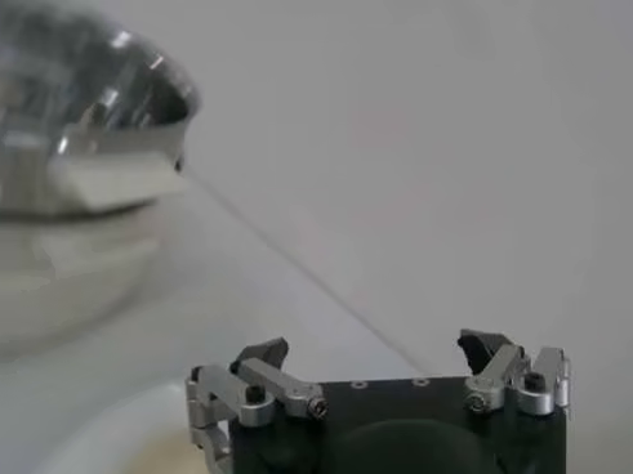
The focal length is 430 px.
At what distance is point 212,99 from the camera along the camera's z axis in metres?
0.663

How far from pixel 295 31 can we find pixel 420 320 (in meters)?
0.424

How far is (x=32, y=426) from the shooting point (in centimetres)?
34.0

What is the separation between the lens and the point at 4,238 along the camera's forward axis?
0.311 metres

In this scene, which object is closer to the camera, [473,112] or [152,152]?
[152,152]

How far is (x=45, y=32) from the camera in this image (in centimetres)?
47.3

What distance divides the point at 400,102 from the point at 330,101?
0.097 metres

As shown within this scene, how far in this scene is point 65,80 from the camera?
0.478 metres

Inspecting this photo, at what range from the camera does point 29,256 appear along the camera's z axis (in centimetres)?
32.0

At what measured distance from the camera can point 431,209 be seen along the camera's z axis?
53.2cm

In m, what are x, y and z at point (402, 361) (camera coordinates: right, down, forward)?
(0.122, 0.175, 0.587)

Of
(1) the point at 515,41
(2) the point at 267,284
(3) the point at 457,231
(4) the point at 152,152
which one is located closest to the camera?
(4) the point at 152,152

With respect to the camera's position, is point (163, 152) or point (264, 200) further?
point (264, 200)

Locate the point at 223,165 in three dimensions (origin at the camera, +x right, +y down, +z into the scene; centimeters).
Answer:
(-14.5, -11.3, 68.8)

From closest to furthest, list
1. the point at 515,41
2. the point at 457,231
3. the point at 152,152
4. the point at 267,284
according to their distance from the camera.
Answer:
the point at 152,152, the point at 515,41, the point at 457,231, the point at 267,284

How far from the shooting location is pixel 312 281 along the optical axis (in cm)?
66.3

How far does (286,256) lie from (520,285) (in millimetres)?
347

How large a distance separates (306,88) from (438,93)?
0.183 metres

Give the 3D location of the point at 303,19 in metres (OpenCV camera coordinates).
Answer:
(-0.016, -0.281, 0.557)

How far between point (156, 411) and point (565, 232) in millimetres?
455

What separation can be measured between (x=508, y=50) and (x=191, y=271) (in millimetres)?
463

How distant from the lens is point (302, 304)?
608 millimetres
